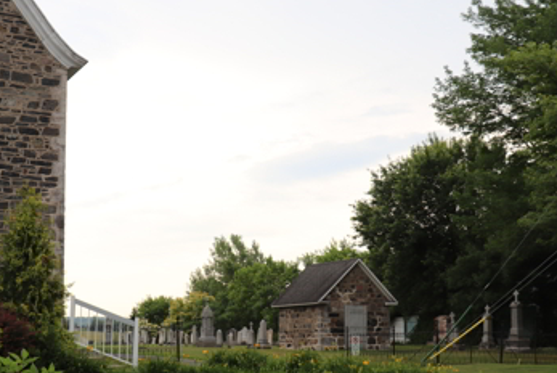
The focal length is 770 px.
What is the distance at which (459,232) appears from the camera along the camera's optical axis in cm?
4079

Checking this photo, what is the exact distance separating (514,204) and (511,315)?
25.2 feet

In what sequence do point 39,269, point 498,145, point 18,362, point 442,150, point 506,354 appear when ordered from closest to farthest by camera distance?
point 18,362
point 39,269
point 506,354
point 498,145
point 442,150

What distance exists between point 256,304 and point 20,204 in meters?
44.8

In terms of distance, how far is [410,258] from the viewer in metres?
41.9

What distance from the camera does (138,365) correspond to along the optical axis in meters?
12.7

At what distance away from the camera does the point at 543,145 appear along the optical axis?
77.4 ft

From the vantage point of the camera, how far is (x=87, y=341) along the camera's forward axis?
14.8 m

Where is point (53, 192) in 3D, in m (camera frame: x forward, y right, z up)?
(15.14, -4.49, -0.11)

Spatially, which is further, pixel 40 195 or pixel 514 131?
pixel 514 131

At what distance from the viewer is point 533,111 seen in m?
28.6

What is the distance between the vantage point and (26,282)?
13493 mm

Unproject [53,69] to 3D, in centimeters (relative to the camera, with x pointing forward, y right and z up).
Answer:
(1566, -461, 238)

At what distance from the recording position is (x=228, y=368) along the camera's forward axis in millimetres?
12131

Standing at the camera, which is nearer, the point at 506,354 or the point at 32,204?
the point at 32,204

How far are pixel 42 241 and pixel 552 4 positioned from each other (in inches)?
911

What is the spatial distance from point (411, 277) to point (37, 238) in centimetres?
3110

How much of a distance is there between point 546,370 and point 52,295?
1448cm

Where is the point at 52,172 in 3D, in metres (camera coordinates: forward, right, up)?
(15.24, -4.55, 0.27)

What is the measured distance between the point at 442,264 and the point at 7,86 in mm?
30026

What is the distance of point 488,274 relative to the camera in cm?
3674

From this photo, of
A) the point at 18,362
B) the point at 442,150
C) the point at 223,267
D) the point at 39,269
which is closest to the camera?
the point at 18,362
